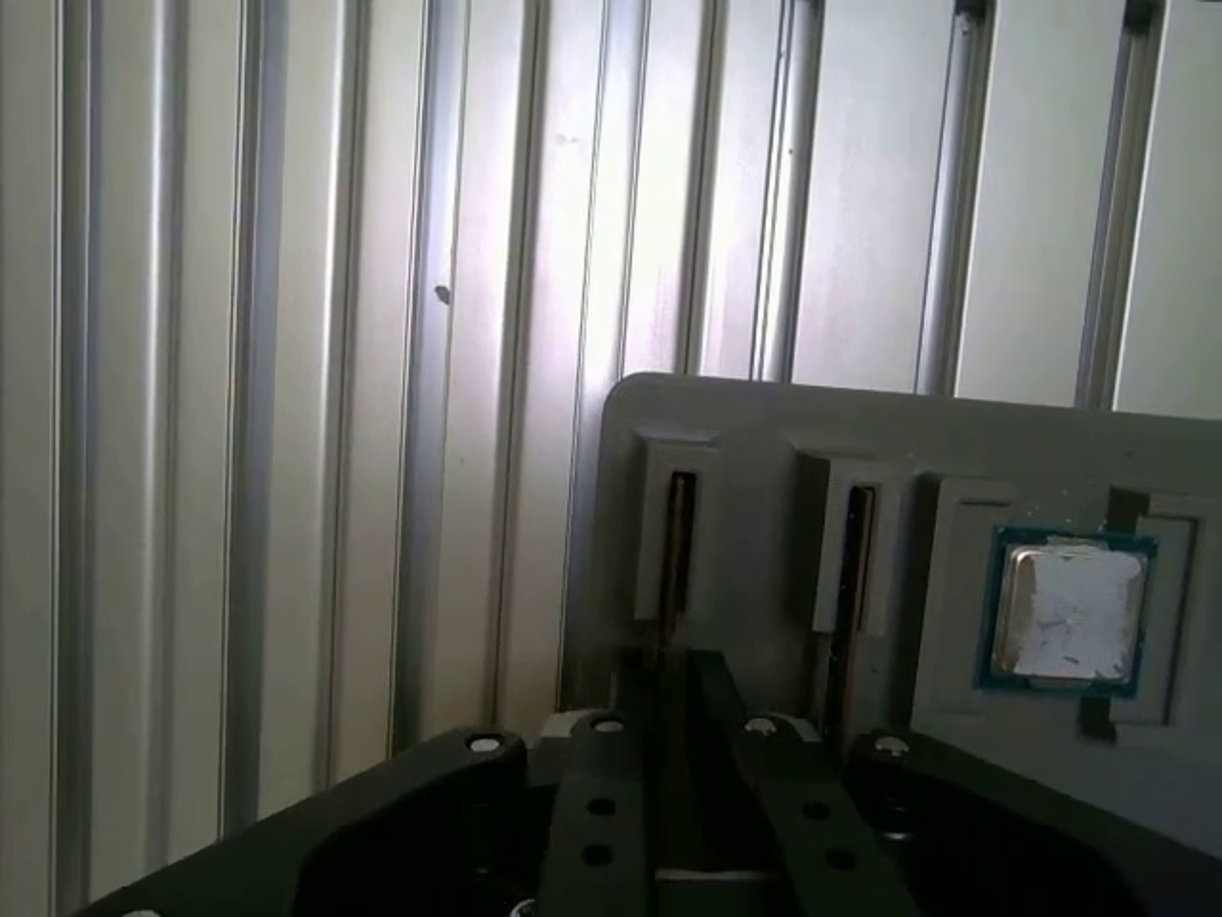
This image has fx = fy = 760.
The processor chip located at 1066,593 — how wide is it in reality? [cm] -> Close to 3.4 cm.
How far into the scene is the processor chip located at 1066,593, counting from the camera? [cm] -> I'd say 16.2 cm.
